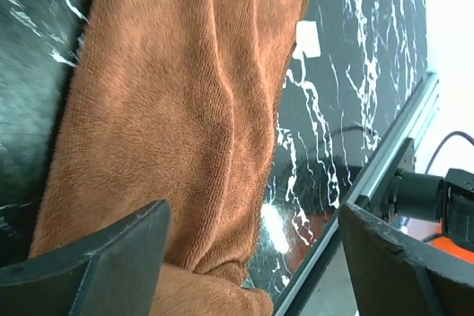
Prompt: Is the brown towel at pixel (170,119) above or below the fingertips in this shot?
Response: Above.

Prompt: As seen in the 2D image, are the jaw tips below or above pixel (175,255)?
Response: Above.

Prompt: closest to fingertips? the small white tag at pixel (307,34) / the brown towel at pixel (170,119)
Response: The brown towel.

